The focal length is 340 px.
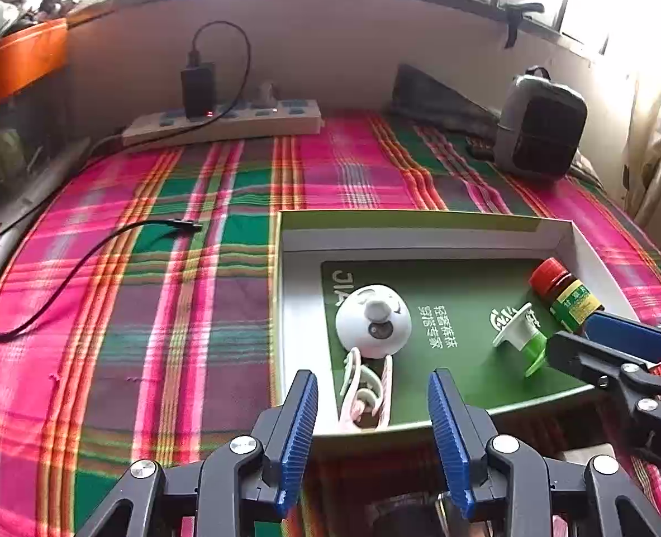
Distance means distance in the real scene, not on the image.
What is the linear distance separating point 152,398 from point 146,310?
6.4 centimetres

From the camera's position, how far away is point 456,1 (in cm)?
38.0

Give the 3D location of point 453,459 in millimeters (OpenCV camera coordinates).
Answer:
(30, 48, 74)

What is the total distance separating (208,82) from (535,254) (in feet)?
1.33

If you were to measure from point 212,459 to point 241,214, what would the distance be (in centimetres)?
22.5

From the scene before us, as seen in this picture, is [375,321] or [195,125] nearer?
[375,321]

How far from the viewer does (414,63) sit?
44.8 centimetres

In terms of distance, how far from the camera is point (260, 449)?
7.5 centimetres

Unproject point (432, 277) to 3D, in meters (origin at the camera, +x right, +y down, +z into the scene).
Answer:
(0.070, 0.006, 0.232)

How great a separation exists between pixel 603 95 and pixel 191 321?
31.04 inches

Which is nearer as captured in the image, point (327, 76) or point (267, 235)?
point (267, 235)

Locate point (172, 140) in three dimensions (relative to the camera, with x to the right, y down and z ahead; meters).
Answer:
(-0.197, -0.158, 0.374)

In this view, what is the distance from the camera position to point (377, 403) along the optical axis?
14.9cm

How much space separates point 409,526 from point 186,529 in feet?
0.32

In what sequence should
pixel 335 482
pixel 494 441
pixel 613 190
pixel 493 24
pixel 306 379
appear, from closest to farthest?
pixel 494 441 → pixel 306 379 → pixel 335 482 → pixel 493 24 → pixel 613 190

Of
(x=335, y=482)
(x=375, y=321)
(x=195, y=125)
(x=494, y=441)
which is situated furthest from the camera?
(x=195, y=125)

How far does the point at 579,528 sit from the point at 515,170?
0.41 metres

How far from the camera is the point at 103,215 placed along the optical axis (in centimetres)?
27.2

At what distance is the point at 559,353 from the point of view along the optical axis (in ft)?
0.43

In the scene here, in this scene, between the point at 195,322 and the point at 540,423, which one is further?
the point at 195,322

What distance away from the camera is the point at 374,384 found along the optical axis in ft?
0.52

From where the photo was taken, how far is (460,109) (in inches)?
17.84

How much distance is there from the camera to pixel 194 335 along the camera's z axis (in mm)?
190
